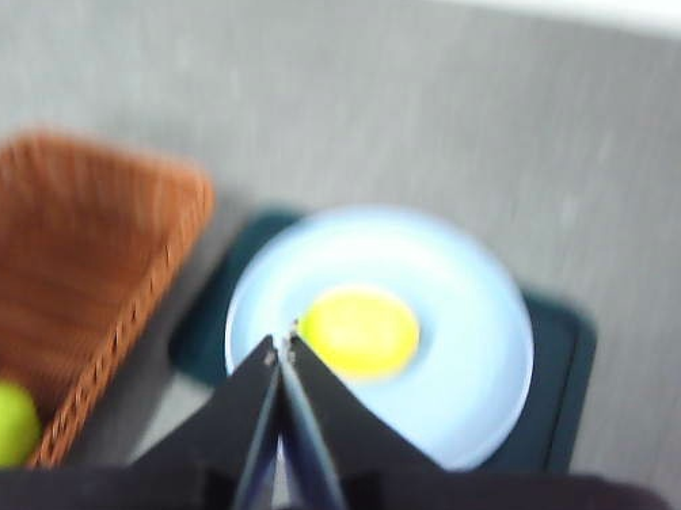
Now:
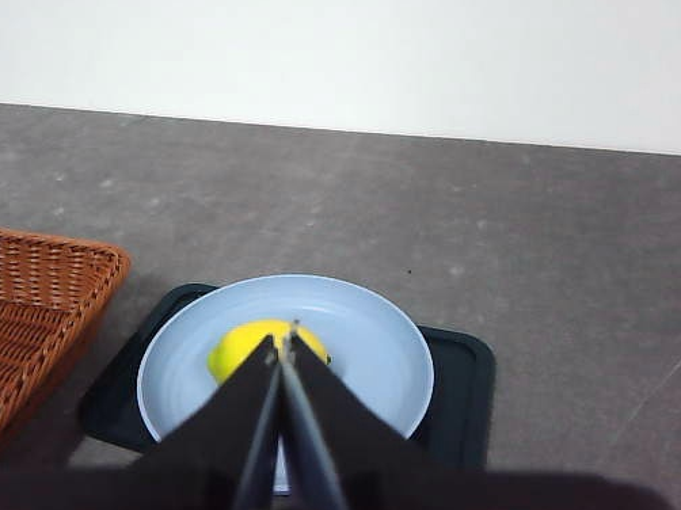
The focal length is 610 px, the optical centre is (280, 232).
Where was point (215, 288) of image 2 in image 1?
[302, 216]
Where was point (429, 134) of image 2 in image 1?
[557, 6]
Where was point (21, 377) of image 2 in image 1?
[115, 336]
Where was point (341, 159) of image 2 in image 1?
[447, 38]
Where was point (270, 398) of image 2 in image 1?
on the gripper
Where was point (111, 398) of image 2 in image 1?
[201, 335]
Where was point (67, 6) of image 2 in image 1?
out of view
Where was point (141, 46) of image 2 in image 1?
out of view
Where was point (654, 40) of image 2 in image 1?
out of view
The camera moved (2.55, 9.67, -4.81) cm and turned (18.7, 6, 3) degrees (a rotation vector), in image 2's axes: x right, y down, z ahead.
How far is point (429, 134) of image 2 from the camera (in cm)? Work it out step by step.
Match in image 1: (557, 6)
Lens distortion: small
Corrected for the turn = (557, 6) rotated by (-18.7, -6, -3) degrees = (462, 208)
Shift in y = 208 - 134 = 74 px
Pixels from centre = 208 - 232 = -24 px
Depth = (focal length · move down - pixels from centre · move ahead) / shift = (610 · 9.67 - (-24) · (-4.81)) / 74 = (5898.7 - 115.44) / 74 = 5783.26 / 74 = 78.2 cm
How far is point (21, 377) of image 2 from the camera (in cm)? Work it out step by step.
Match in image 1: (115, 336)
Lens distortion: small
Corrected for the turn = (115, 336) rotated by (-18.7, -6, -3) degrees = (30, 583)
Shift in y = 583 - 377 = 206 px
Pixels from centre = 583 - 232 = 351 px
Depth = (focal length · move down - pixels from centre · move ahead) / shift = (610 · 9.67 - 351 · (-4.81)) / 206 = (5898.7 - (-1688.31)) / 206 = 7587.01 / 206 = 36.8 cm
